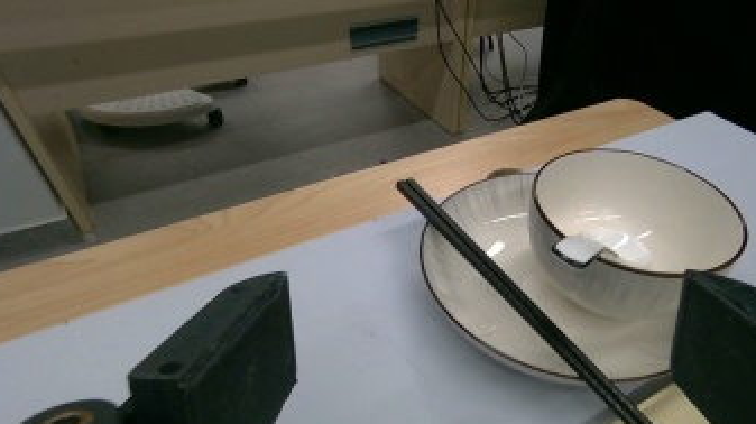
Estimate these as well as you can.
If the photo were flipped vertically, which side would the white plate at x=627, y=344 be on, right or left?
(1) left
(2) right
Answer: (2)
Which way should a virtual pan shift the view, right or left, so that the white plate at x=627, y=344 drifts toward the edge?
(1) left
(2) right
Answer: (1)
